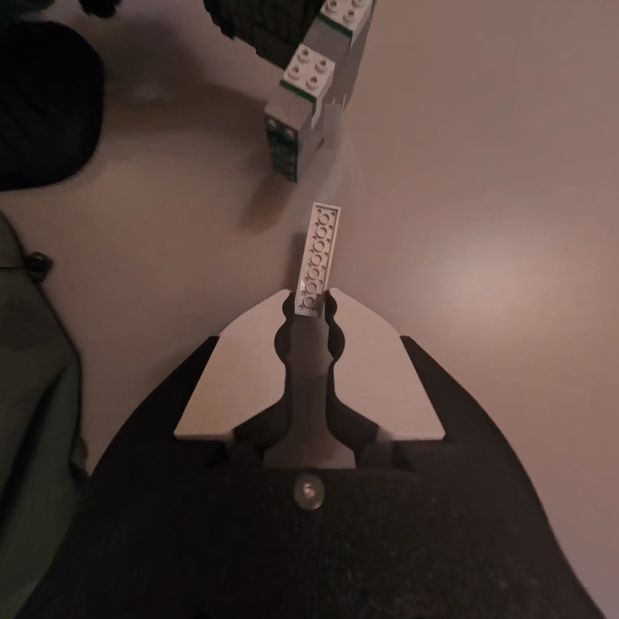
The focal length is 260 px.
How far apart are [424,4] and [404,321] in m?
0.221

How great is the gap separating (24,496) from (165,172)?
0.738 feet

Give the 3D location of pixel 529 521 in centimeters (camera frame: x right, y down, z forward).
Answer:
(4.1, 4.0, 4.9)

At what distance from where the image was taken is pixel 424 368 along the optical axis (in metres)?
0.082

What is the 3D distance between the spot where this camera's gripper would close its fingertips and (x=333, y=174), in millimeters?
94

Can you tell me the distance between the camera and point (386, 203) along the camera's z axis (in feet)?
0.573

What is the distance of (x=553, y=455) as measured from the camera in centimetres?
15.1

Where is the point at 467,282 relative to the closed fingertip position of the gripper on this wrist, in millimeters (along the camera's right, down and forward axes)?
(100, -9, 20)

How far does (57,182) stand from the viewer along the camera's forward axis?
8.21 inches

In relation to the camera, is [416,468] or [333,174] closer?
[416,468]

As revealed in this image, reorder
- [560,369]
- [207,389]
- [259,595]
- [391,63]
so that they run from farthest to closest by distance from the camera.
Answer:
[391,63] → [560,369] → [207,389] → [259,595]

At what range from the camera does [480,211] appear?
0.167m

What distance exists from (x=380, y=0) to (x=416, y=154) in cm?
11.8

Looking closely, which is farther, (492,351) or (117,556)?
(492,351)

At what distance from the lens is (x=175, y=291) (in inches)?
7.47

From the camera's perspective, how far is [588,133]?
0.530ft

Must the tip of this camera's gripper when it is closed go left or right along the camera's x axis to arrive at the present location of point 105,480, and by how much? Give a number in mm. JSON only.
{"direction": "left", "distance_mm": 43}

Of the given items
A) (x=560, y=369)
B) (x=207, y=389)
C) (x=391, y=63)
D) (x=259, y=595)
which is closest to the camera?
(x=259, y=595)

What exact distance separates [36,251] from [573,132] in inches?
15.39

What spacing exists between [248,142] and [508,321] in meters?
0.214

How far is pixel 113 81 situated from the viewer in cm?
20.8

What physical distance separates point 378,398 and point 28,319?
23.5 centimetres

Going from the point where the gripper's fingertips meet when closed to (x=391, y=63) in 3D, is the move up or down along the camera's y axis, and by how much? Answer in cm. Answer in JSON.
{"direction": "up", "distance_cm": 16.2}

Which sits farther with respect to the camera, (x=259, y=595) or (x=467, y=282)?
(x=467, y=282)

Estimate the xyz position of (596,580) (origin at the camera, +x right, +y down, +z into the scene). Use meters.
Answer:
(0.159, 0.150, 0.143)

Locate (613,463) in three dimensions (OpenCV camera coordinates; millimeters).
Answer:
(172, 87, 147)

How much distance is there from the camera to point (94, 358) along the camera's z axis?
0.638ft
